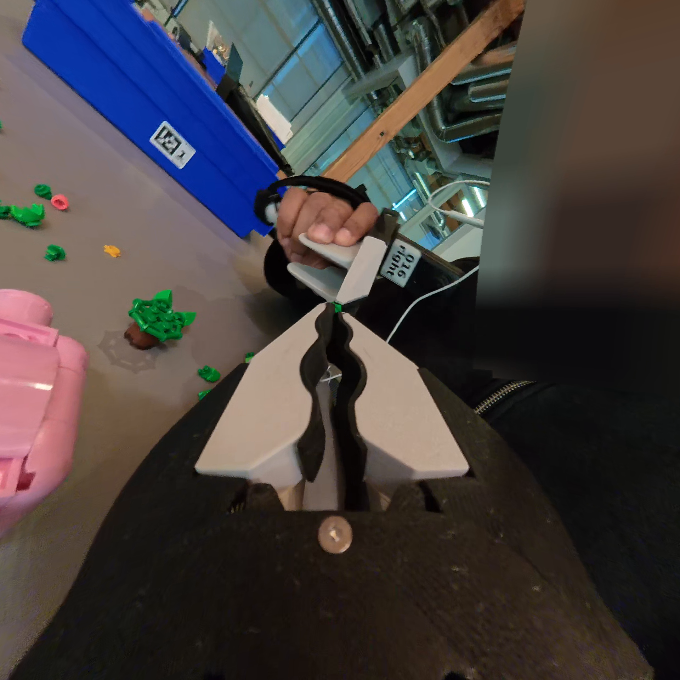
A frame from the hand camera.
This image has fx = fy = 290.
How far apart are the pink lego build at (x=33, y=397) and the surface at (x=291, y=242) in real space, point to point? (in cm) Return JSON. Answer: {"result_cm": 19}
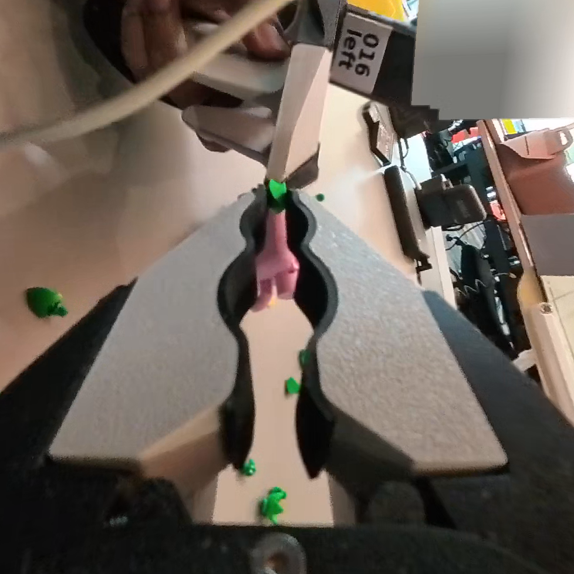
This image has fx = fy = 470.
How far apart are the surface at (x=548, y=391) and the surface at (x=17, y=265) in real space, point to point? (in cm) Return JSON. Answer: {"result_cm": 45}
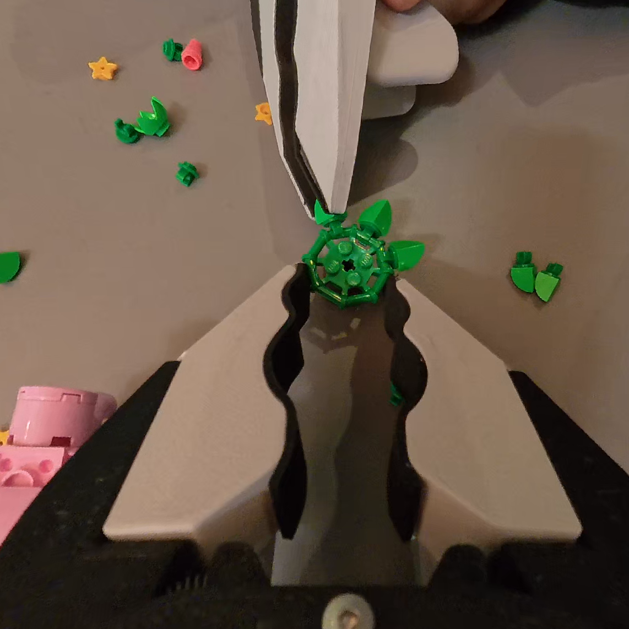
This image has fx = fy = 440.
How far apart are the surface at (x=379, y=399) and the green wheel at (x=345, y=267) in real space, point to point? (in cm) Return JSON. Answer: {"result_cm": 5}
